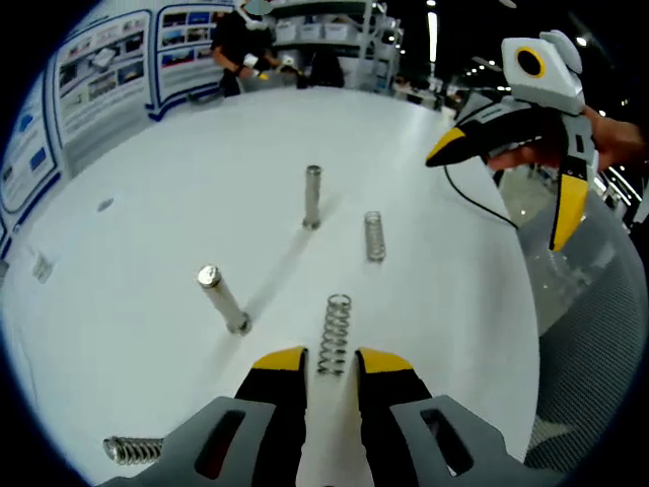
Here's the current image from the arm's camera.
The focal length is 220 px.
**Is the spring located at [335, 323] nearer to the point the photo was taken from than the spot at pixel [438, 205]? Format: JSON**
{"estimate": true}

**Along the viewing direction, how far away is the spot at pixel [161, 320], in centimetres? Format: JSON**
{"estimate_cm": 11.9}

**Of the two, the spot at pixel [336, 363] and the spot at pixel [460, 312], which one is farther back? Format: JSON**
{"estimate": "spot at pixel [460, 312]"}

**Give the depth of the spot at pixel [480, 169] relative to the camera. In centimetres, please. Format: JSON**
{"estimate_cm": 39.0}

**Answer this for the image: the spot at pixel [193, 97] closer to the camera than the spot at pixel [204, 144]? Format: JSON**
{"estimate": false}

**Based on this photo, what's the distance between the spot at pixel [460, 312] and the spring located at [335, 323], in centimetres? Format: JSON**
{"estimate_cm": 10.4}

